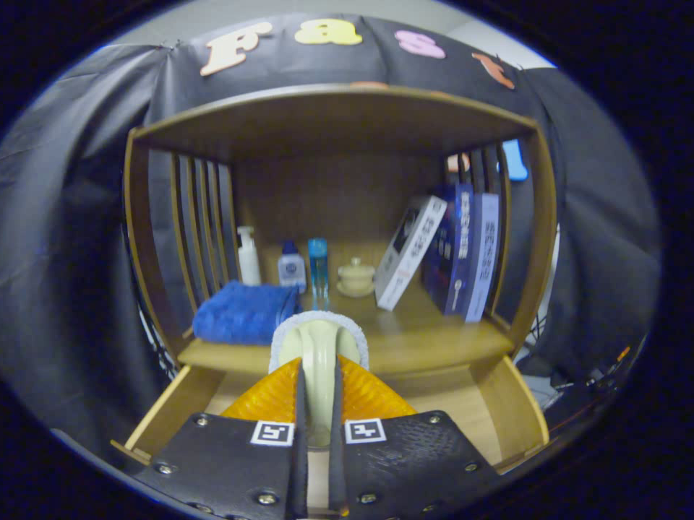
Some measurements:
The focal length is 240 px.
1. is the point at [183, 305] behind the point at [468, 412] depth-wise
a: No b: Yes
b
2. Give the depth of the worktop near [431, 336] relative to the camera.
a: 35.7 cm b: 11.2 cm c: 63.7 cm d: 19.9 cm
a
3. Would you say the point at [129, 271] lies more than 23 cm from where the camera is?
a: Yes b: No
a
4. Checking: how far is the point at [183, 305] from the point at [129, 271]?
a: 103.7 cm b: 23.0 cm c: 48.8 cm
b
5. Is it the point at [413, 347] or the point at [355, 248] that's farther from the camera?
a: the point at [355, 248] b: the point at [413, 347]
a
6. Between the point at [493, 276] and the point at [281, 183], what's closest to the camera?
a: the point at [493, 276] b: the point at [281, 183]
a
